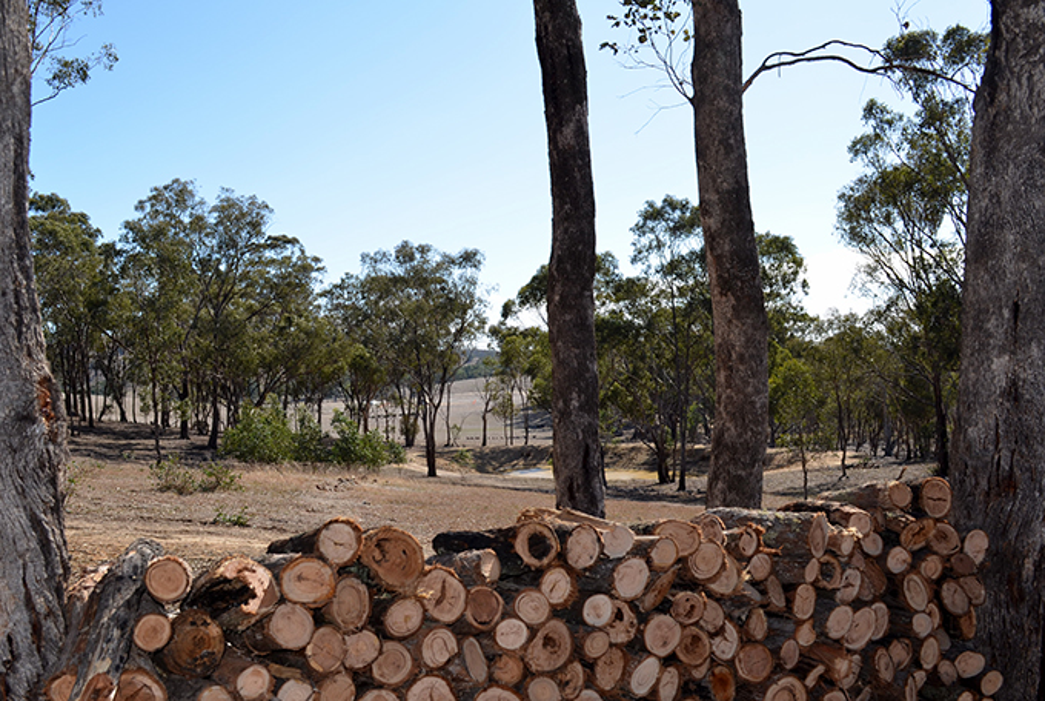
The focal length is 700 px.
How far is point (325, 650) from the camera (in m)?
3.018
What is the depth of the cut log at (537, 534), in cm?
342.4
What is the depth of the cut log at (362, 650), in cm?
308.4
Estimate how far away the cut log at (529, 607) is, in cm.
330.9
